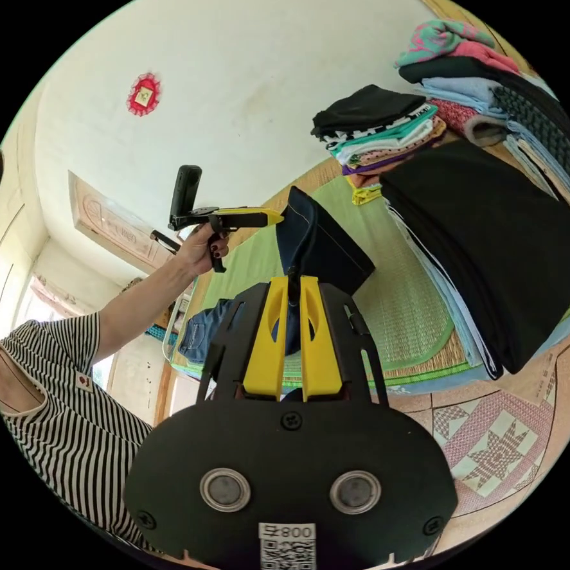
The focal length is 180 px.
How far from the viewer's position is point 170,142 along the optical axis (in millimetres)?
860

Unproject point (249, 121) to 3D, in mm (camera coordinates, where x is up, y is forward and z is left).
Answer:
(919, 778, 219)

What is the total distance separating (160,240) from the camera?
1.734 metres

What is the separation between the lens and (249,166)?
1.041 meters

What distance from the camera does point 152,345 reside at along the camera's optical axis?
3263 millimetres

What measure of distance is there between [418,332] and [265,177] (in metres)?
1.219

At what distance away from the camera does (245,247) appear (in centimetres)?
116.9

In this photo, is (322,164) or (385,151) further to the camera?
(322,164)

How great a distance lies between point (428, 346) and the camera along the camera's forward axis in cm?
27.9

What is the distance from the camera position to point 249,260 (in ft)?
3.388

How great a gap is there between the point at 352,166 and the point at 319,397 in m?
0.607

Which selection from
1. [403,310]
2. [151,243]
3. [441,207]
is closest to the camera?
[441,207]

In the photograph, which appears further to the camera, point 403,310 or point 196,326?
point 196,326

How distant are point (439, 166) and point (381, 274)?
0.946 ft

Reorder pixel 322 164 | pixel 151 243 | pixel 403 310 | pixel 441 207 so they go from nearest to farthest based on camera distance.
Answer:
pixel 441 207 < pixel 403 310 < pixel 322 164 < pixel 151 243

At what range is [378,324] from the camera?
37.4 cm

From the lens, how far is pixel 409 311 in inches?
13.39

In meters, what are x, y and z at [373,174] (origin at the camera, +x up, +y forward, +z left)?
(0.359, 0.485, -0.284)

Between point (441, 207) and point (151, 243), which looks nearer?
point (441, 207)

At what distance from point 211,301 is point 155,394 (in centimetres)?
365.5

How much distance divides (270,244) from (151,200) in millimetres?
1316

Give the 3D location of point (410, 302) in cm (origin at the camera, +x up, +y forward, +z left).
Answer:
(-3.9, 34.5, -27.6)

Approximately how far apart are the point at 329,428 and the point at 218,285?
129.0 cm
